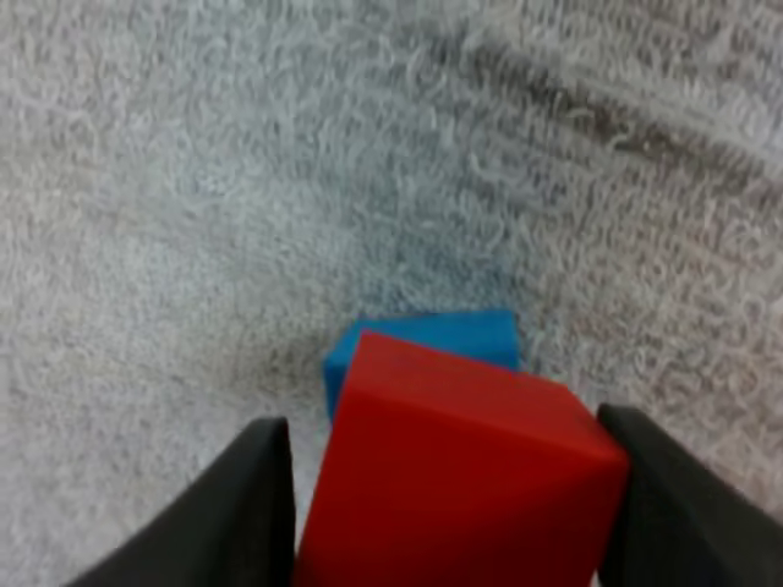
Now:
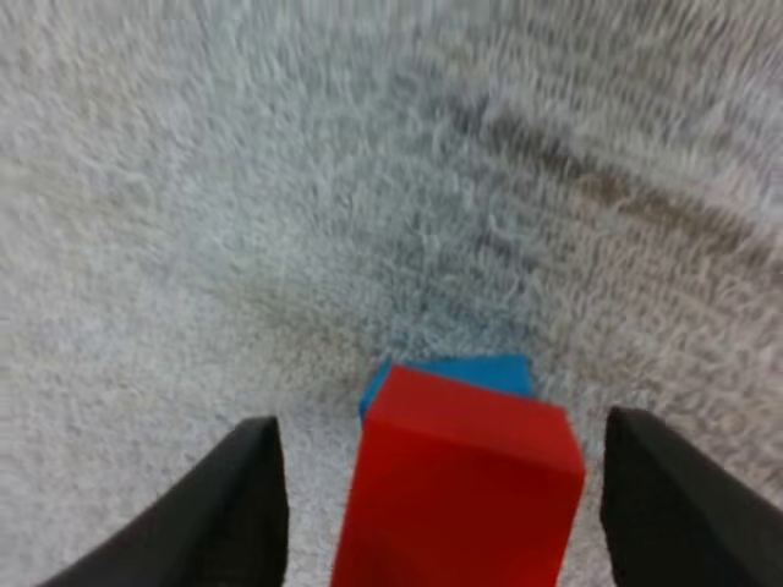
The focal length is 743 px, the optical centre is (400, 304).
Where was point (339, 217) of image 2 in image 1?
[304, 157]
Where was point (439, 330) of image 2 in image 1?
[417, 282]
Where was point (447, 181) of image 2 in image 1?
[423, 117]
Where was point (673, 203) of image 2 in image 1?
[675, 139]
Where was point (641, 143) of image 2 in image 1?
[639, 73]
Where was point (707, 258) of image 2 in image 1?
[713, 200]
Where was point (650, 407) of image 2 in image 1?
[649, 367]
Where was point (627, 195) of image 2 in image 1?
[623, 130]
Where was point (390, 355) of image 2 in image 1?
[363, 310]
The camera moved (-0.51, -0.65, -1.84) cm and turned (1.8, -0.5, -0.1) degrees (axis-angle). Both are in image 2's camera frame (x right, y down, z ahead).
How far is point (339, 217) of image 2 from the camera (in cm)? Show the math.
In image 1: (304, 157)
Lens distortion: small
Without the rotation = (304, 157) rotated by (-1.8, 0.5, 0.1) degrees = (311, 181)
Parallax in y = 181 - 217 = -36 px
Pixels from centre = 181 - 304 = -123 px
Depth = (focal length * move down - pixels from centre * move ahead) / parallax = (743 * (-0.65) - (-123) * (-1.84)) / (-36) = (-482.95 - 226.32) / (-36) = -709.27 / (-36) = 19.7 cm
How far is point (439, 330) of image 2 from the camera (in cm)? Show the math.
In image 1: (417, 282)
Lens distortion: small
Without the rotation = (417, 282) rotated by (-1.8, 0.5, 0.1) degrees = (423, 305)
Parallax in y = 305 - 330 = -25 px
Pixels from centre = 305 - 304 = 1 px
Depth = (focal length * move down - pixels from centre * move ahead) / parallax = (743 * (-0.65) - 1 * (-1.84)) / (-25) = (-482.95 - (-1.84)) / (-25) = -481.11 / (-25) = 19.2 cm
